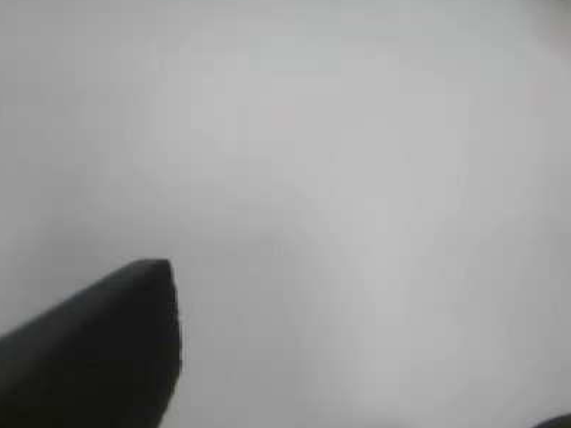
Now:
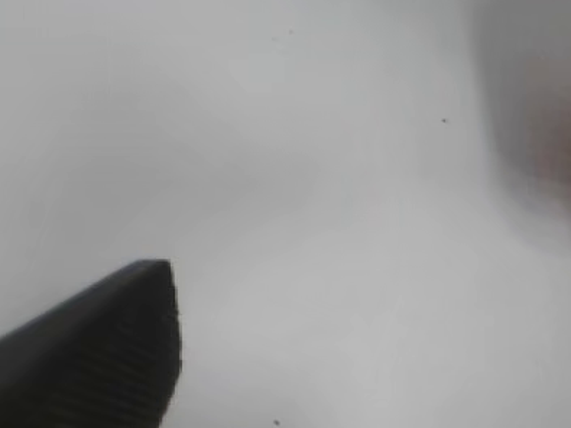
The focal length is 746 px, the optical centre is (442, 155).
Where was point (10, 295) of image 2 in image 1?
out of view
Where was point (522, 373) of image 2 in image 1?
[539, 201]
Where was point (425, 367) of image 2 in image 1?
[433, 192]
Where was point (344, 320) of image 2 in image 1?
[342, 134]
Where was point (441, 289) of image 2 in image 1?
[453, 101]
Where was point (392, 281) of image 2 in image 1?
[397, 89]
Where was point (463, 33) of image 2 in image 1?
out of view
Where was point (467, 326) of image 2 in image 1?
[481, 145]
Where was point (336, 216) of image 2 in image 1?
[331, 4]
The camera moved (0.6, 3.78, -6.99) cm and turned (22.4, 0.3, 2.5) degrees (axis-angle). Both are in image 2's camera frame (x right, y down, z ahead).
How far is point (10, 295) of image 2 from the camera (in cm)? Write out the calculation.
Match in image 1: out of view, so can't triangulate
Depth by eye ≈ 38.2 cm
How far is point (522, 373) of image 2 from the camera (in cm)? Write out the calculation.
Match in image 1: (539, 201)
Lens distortion: small
With the camera's turn undone = (539, 201) rotated by (-22.4, -0.3, -2.5) degrees = (554, 512)
Disparity in y = 512 − 373 = 139 px
Pixels from centre = 512 − 155 = 357 px
Depth = (focal length × move down − pixels from centre × move ahead) / disparity = (746 × 3.78 − 357 × (-6.99)) / 139 = (2819.88 − (-2495.43)) / 139 = 5315.31 / 139 = 38.2 cm
